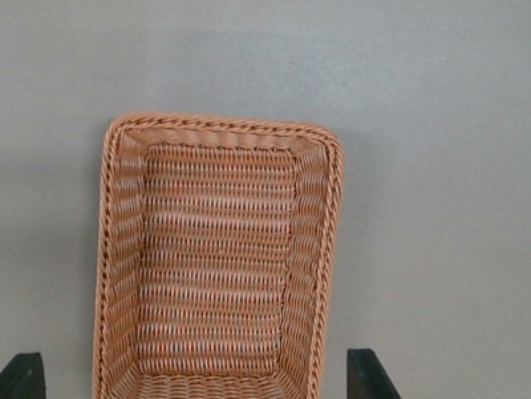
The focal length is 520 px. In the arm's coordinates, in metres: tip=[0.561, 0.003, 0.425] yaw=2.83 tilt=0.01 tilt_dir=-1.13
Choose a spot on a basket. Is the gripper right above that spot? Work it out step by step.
Basket: at (219, 209)
Where the gripper would land: (220, 185)
Error right in the image ≈ -0.002 m
Error up in the image ≈ -0.028 m
Image right, in the arm's axes = (cos(yaw), sin(yaw)) = (cos(2.83), sin(2.83)) = (-0.952, 0.307)
Image up, in the arm's axes = (-sin(yaw), cos(yaw)) = (-0.307, -0.952)
Move = error right * image right + error up * image up = -0.002 * (-0.952, 0.307) + (-0.028) * (-0.307, -0.952) = (0.010, 0.026) m
Target = tip + move = (0.561, 0.003) + (0.010, 0.026) = (0.571, 0.029) m
Length of the move = sqrt(0.010^2 + 0.026^2) = 0.028 m
Lined up (within 0.02 m)? 0.028 >= 0.02, so no
